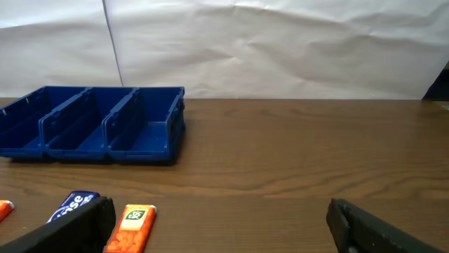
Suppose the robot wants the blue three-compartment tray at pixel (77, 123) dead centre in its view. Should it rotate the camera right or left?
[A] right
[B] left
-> B
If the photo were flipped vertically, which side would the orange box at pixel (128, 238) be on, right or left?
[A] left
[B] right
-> A
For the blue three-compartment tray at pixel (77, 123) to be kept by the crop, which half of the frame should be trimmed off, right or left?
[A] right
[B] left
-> A
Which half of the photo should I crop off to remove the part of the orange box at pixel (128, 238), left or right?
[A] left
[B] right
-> A
